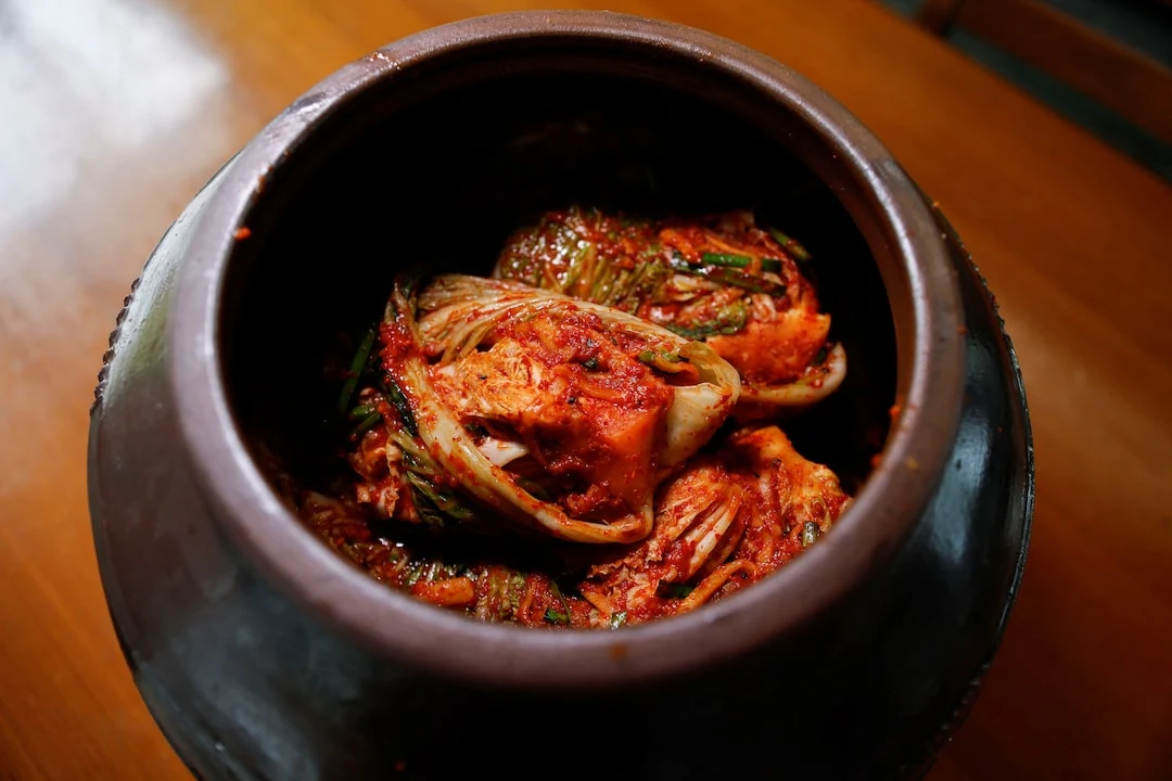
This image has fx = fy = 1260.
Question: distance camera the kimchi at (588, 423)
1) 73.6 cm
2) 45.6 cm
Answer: 2

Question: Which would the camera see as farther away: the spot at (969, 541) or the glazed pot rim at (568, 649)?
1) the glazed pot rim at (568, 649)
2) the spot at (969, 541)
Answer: 2

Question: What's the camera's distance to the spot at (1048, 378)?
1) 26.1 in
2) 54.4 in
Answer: 1

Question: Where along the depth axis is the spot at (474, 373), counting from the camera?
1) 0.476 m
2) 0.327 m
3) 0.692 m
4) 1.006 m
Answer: 1

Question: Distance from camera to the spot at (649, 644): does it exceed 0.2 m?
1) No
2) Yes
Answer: 2

